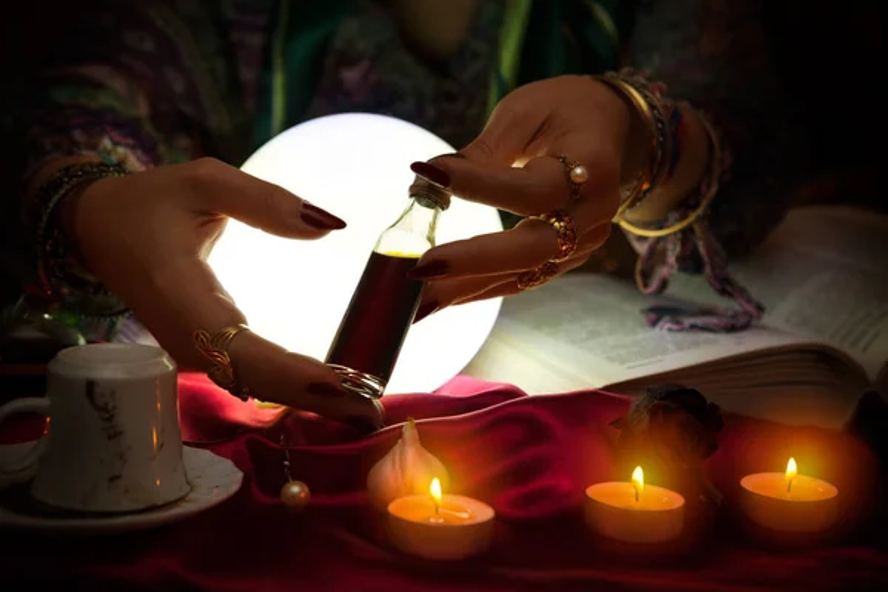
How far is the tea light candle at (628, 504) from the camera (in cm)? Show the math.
Edge pixels: (584, 503), (684, 503)
Actual size: about 3.9 cm
Size in pixels = 684 - 584 = 100 px
Focal length: about 1820 px
Depth = focal length * actual size / size in pixels = 1820 * 3.9 / 100 = 71.0 cm
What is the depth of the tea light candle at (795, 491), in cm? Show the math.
Edge pixels: (740, 495), (838, 495)
Actual size: about 3.9 cm
Size in pixels = 838 - 740 = 98 px
Depth = focal length * actual size / size in pixels = 1820 * 3.9 / 98 = 72.4 cm
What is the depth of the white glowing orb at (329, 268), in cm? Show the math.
Edge pixels: (224, 229), (500, 229)
Actual size: about 12.0 cm
Size in pixels = 500 - 224 = 276 px
Depth = focal length * actual size / size in pixels = 1820 * 12.0 / 276 = 79.1 cm
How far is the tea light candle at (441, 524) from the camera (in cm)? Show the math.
Edge pixels: (387, 518), (494, 518)
Actual size: about 4.1 cm
Size in pixels = 494 - 387 = 107 px
Depth = focal length * actual size / size in pixels = 1820 * 4.1 / 107 = 69.7 cm
